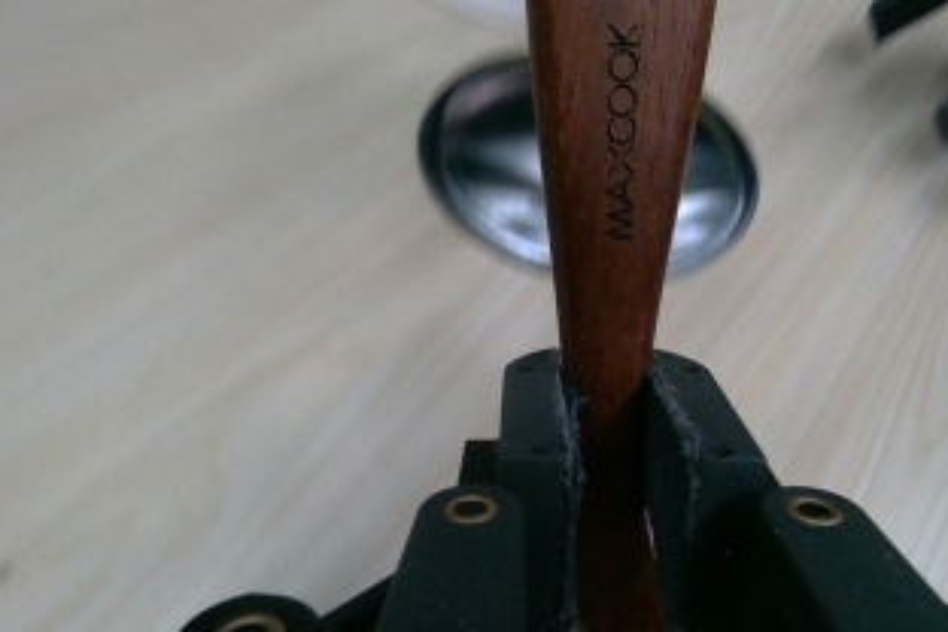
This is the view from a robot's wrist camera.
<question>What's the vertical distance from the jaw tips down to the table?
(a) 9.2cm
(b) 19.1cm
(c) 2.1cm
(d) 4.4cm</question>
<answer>(a)</answer>
